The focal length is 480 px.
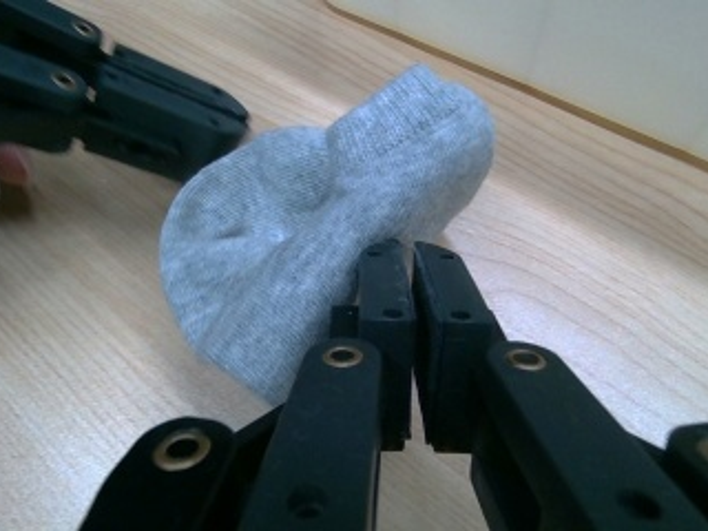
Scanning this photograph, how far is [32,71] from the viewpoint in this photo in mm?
110

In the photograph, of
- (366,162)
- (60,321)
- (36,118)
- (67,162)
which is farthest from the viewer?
(67,162)

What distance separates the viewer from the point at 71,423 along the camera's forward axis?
0.126 m

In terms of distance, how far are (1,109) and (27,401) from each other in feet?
0.247

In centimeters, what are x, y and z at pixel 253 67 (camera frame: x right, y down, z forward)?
(-4.0, -8.0, 19.4)

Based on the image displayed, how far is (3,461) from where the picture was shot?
0.403 ft

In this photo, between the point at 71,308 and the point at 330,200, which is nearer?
the point at 330,200

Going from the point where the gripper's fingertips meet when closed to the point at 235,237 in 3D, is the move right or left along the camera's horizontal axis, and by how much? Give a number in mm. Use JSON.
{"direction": "left", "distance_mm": 38}

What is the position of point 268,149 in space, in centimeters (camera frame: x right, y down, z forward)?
(-1.9, -2.6, 10.8)

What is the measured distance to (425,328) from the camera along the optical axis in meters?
0.077

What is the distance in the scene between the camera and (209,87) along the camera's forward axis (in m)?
0.148

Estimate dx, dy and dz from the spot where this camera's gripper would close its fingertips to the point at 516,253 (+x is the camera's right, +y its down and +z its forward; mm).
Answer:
(37, -10, 31)

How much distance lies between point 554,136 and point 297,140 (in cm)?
10.4

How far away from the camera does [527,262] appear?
0.142 metres

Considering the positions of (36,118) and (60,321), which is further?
(60,321)

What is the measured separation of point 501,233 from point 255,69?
0.388 ft

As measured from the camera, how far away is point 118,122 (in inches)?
5.04

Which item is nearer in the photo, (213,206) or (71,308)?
(213,206)

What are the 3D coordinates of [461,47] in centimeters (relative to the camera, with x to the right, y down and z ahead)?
(4.0, -8.1, 17.8)

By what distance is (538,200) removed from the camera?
0.153 m

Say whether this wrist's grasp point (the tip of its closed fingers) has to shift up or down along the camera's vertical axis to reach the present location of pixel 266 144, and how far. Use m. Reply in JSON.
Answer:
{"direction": "up", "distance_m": 0.034}

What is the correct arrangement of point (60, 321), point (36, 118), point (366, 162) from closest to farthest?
point (366, 162), point (36, 118), point (60, 321)

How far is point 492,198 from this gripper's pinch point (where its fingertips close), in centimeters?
6.1

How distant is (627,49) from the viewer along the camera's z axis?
13.9 centimetres

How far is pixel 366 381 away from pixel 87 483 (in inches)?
3.75
